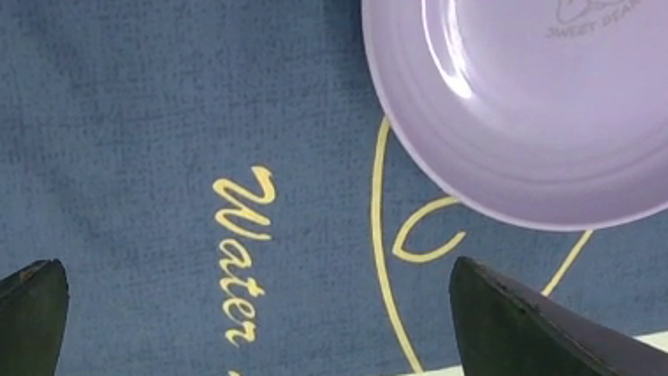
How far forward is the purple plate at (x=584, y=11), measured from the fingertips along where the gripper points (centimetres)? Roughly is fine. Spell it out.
Fifteen centimetres
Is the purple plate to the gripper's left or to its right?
Right
